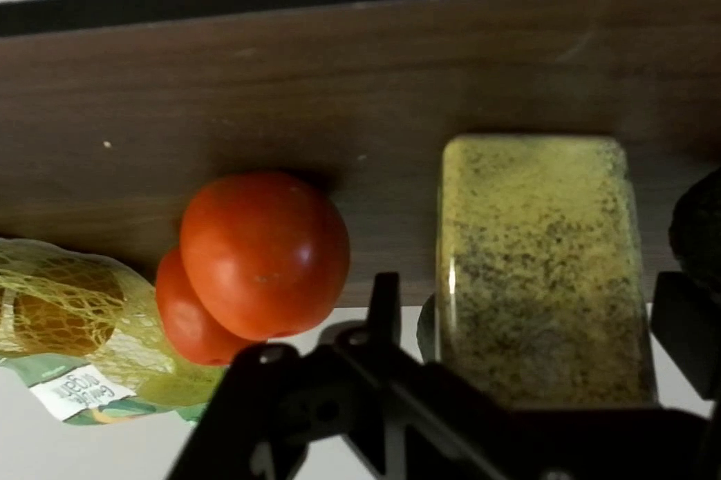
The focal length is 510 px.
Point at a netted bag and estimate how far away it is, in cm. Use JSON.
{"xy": [72, 301], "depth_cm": 25.1}
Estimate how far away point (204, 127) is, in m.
0.15
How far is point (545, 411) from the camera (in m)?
0.10
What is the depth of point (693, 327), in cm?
14.1
